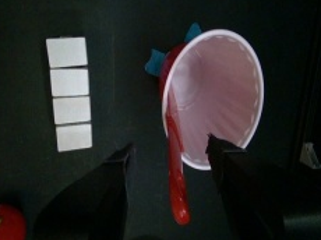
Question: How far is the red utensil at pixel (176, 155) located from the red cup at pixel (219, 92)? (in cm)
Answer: approx. 15.4 centimeters

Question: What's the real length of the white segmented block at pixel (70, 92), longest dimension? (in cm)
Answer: approx. 3.6 centimeters

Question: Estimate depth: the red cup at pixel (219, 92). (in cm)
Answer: approx. 28.2 centimeters

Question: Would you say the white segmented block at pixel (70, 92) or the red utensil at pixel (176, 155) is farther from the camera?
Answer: the white segmented block

